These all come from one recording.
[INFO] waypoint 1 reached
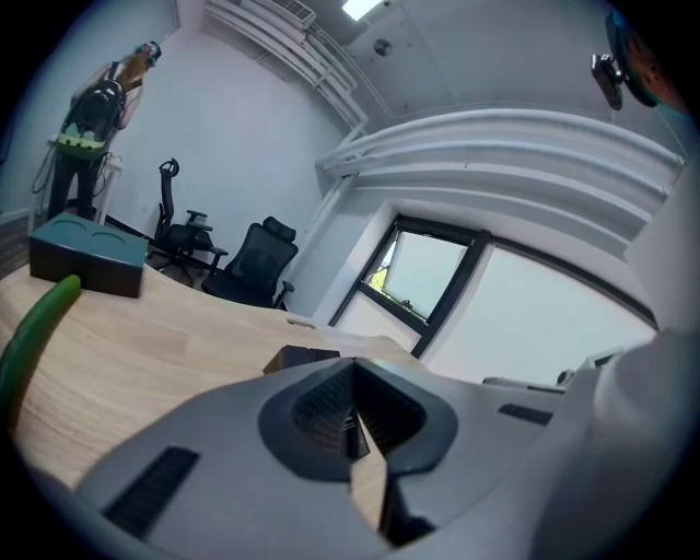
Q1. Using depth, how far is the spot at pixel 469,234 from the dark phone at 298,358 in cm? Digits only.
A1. 142

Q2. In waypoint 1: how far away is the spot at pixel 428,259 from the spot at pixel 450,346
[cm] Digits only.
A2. 80

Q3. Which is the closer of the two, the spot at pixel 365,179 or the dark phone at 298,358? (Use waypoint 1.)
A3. dark phone at 298,358

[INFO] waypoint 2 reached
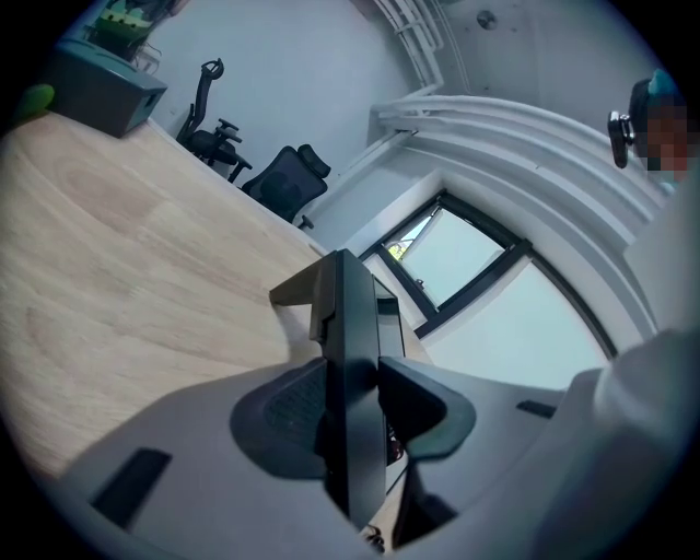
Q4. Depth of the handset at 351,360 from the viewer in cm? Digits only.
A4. 9

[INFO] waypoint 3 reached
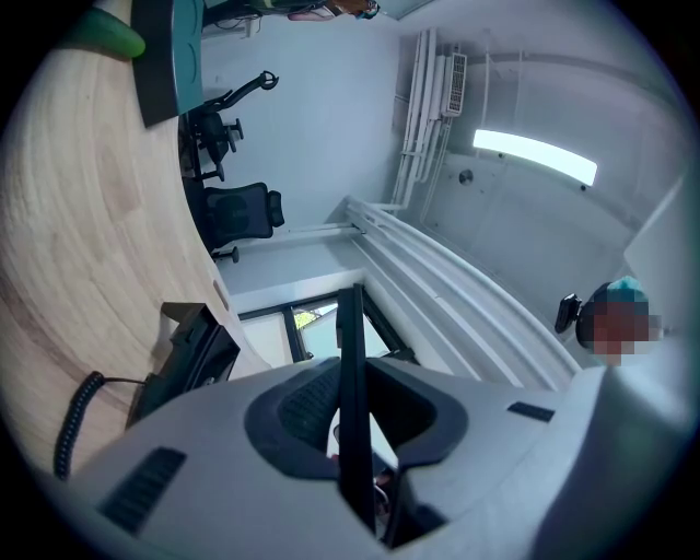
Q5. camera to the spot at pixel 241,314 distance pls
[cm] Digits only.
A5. 139

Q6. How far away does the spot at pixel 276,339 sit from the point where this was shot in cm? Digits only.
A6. 134

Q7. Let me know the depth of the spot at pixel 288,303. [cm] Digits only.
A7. 157

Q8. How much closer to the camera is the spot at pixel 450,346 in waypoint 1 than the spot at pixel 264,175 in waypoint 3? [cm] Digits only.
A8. 62

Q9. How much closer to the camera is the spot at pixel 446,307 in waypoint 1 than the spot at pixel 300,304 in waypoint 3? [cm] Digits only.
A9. 56

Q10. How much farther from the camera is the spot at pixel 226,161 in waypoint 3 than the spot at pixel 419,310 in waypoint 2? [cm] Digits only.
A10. 21

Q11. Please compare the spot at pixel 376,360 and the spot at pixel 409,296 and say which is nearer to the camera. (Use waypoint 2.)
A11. spot at pixel 376,360

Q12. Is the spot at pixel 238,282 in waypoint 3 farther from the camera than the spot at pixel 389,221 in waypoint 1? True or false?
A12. false

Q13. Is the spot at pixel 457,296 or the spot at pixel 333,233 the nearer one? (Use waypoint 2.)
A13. spot at pixel 457,296

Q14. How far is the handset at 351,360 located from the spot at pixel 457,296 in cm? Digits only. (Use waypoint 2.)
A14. 113

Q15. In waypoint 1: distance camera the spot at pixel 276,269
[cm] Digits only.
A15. 140

